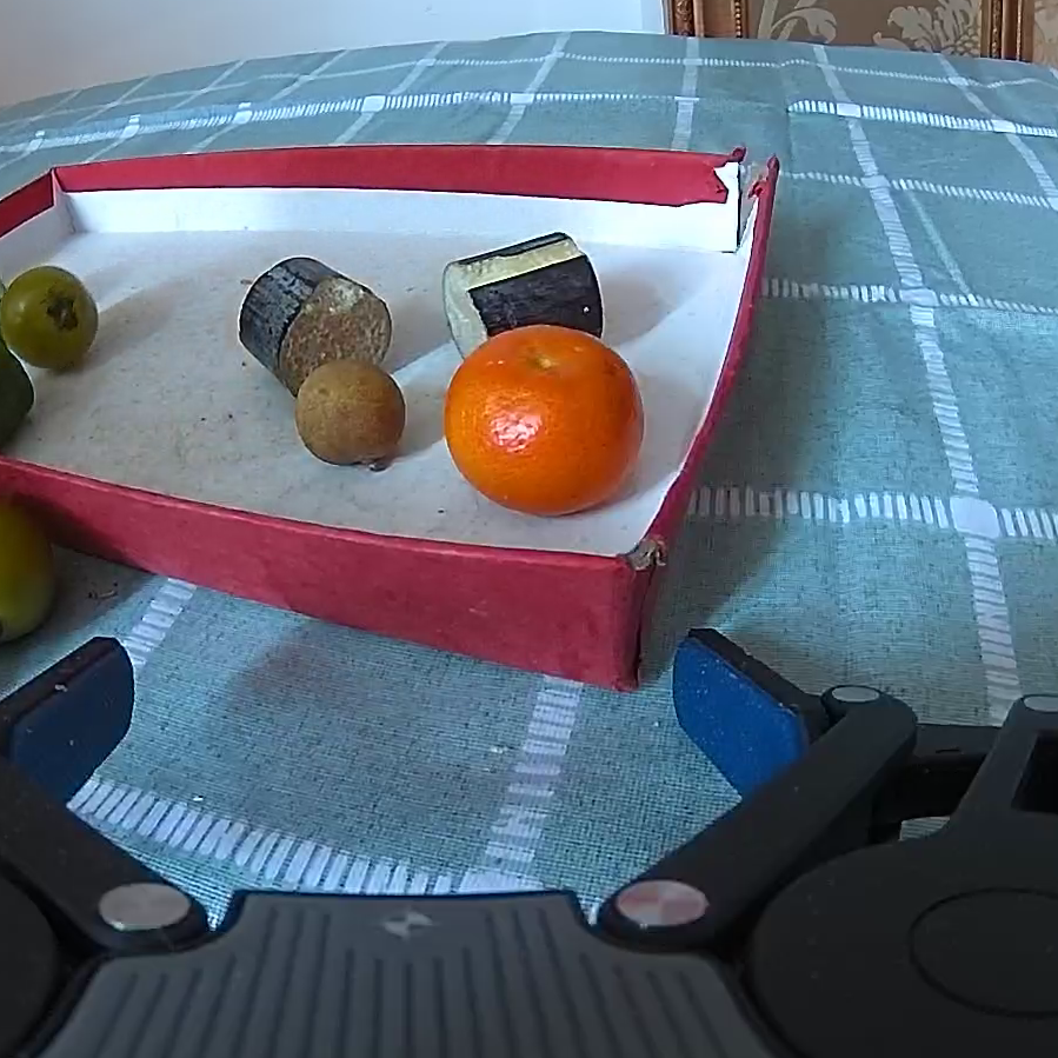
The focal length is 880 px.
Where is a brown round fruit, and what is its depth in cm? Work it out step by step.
Position in the image: (351, 412)
Endpoints: (294, 410), (405, 414)
Span in pixels = sqrt((405 - 294)^2 + (414 - 410)^2) = 111 px
Actual span ≈ 2.7 cm
Distance from the camera = focal length * actual span / span in pixels = 880 * 2.7 / 111 = 21.4 cm
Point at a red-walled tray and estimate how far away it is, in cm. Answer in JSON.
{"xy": [450, 581], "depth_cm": 15.1}
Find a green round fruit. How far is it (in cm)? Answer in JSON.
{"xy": [47, 317], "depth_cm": 27.5}
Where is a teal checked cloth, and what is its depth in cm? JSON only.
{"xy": [1003, 416], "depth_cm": 19.9}
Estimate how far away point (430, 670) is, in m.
0.169
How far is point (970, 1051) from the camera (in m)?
0.035
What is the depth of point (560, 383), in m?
0.182
